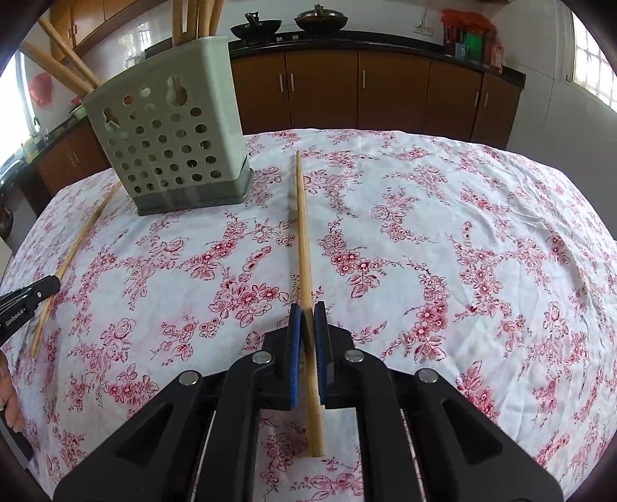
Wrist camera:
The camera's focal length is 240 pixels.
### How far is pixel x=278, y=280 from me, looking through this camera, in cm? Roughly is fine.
15 cm

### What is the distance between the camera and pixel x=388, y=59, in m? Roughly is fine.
0.89 m

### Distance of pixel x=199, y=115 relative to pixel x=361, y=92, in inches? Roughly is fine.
49 in

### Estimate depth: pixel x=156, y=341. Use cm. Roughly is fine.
12 cm

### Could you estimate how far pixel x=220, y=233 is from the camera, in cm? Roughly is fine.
18 cm

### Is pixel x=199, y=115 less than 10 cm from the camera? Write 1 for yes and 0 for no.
0

